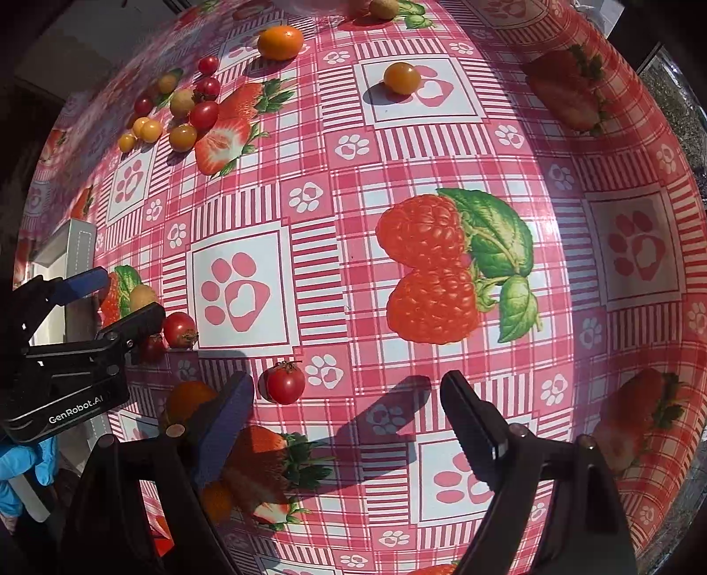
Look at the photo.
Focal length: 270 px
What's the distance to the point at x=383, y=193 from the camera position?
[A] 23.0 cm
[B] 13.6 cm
[B]
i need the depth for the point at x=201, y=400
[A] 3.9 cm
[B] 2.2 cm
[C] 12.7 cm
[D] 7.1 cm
[C]
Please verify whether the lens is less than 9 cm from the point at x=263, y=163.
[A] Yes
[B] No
[B]
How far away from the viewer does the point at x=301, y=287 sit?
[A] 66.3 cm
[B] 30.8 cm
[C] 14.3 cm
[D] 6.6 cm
[C]
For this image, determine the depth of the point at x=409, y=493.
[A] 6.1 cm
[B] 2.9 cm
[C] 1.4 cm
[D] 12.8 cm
[D]
